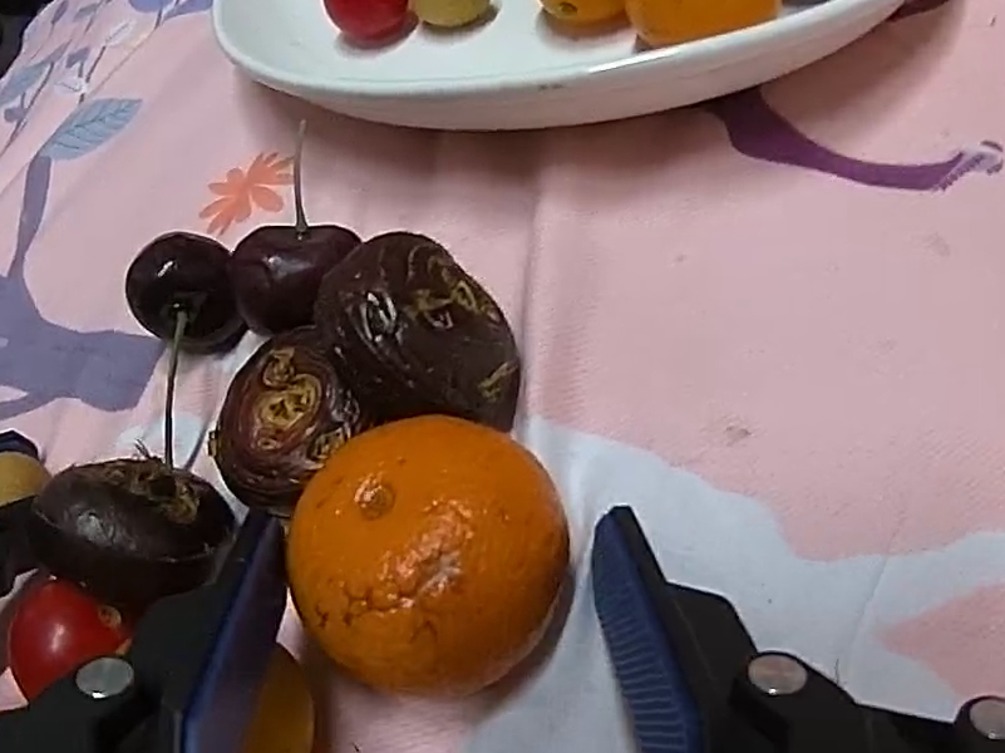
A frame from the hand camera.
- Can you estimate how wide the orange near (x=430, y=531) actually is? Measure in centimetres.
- about 4.2 centimetres
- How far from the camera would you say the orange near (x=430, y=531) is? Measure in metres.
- about 0.104 metres
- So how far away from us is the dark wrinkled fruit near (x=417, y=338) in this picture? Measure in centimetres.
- about 12.9 centimetres
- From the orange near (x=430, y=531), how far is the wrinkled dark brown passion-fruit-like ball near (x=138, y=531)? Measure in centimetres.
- about 5.5 centimetres
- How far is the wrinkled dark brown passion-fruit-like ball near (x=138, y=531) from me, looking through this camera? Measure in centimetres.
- about 12.4 centimetres
